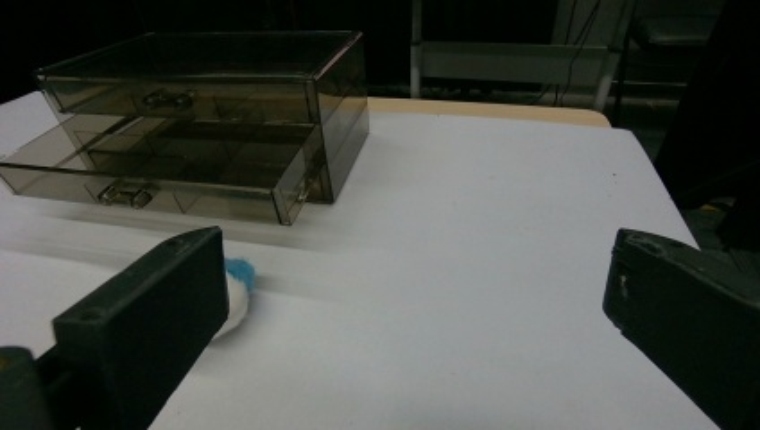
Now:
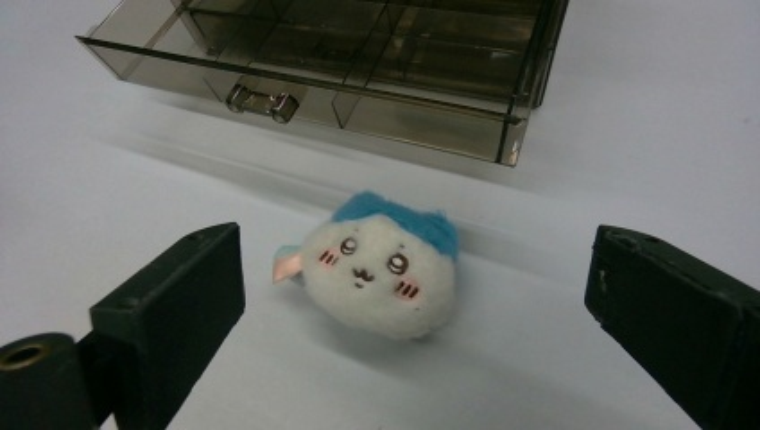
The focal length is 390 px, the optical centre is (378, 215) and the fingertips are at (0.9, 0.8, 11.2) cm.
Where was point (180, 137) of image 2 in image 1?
[61, 237]
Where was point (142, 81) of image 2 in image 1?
[34, 193]
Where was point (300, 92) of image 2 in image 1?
[153, 190]
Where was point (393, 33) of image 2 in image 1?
[232, 160]
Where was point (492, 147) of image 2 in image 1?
[273, 213]
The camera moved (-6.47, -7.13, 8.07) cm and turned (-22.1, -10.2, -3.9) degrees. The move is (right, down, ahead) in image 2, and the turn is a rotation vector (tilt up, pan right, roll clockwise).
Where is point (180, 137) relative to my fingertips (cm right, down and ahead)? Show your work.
In image 1: (61, 237)
Lens distortion: small
Corrected for the turn = (61, 237) rotated by (22.1, 10.2, 3.9) degrees = (152, 69)
Shift in y = 69 - 137 = -68 px
Pixels from centre = 69 - 215 = -146 px
Depth = (focal length · move down - pixels from centre · move ahead) / shift = (390 · (-7.13) - (-146) · 8.07) / (-68) = (-2780.7 - (-1178.22)) / (-68) = -1602.48 / (-68) = 23.6 cm
Right of the camera = (x - centre x) · depth / focal length = (180 - 378) · 23.6 / 390 = -12.0 cm
Down from the camera = (y - centre y) · depth / focal length = (137 - 215) · 23.6 / 390 = -4.7 cm
From the fingertips = (right, down, depth) - fingertips = (-12.0, -4.7, 23.6) - (0.9, 0.8, 11.2) = (-12.9, -5.5, 12.4) cm
Would closing now pinch that exact spot? no
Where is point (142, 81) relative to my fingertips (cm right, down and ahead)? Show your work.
In image 1: (34, 193)
Lens distortion: small
Corrected for the turn = (34, 193) rotated by (22.1, 10.2, 3.9) degrees = (121, 23)
Shift in y = 23 - 81 = -58 px
Pixels from centre = 23 - 215 = -192 px
Depth = (focal length · move down - pixels from centre · move ahead) / shift = (390 · (-7.13) - (-192) · 8.07) / (-58) = (-2780.7 - (-1549.44)) / (-58) = -1231.26 / (-58) = 21.2 cm
Right of the camera = (x - centre x) · depth / focal length = (142 - 378) · 21.2 / 390 = -12.8 cm
Down from the camera = (y - centre y) · depth / focal length = (81 - 215) · 21.2 / 390 = -7.3 cm
From the fingertips = (right, down, depth) - fingertips = (-12.8, -7.3, 21.2) - (0.9, 0.8, 11.2) = (-13.7, -8.1, 10.0) cm
Would closing now pinch that exact spot? no
